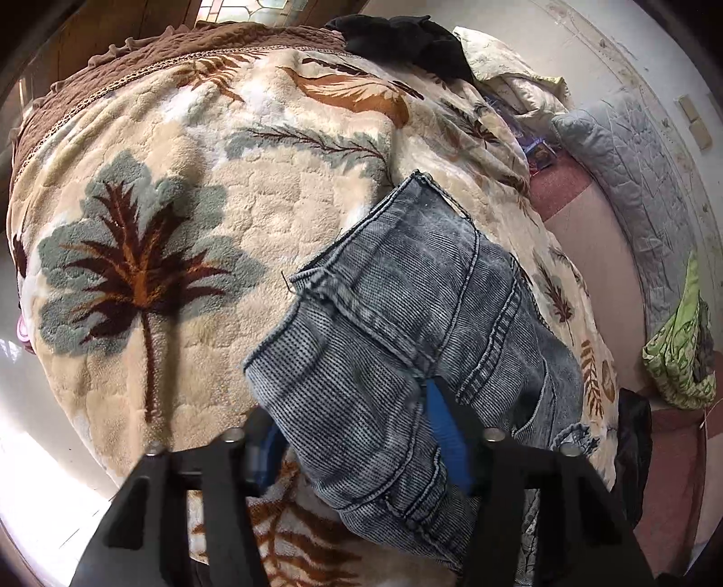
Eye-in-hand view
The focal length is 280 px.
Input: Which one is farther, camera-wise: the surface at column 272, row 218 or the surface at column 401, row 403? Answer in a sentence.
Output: The surface at column 272, row 218 is deeper.
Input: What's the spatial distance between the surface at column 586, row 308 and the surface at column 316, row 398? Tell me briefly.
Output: Around 615 millimeters.
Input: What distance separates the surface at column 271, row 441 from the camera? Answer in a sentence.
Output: I'd say 77 millimeters.
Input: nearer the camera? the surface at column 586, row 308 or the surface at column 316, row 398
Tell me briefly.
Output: the surface at column 316, row 398
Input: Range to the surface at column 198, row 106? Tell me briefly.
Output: Somewhere near 137 millimeters.
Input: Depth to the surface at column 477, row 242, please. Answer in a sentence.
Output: The camera is 170 millimeters from the surface at column 477, row 242.
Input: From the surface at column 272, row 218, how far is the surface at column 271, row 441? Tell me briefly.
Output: 118 millimeters or so.
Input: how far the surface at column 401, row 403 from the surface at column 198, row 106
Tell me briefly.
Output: 234 millimeters
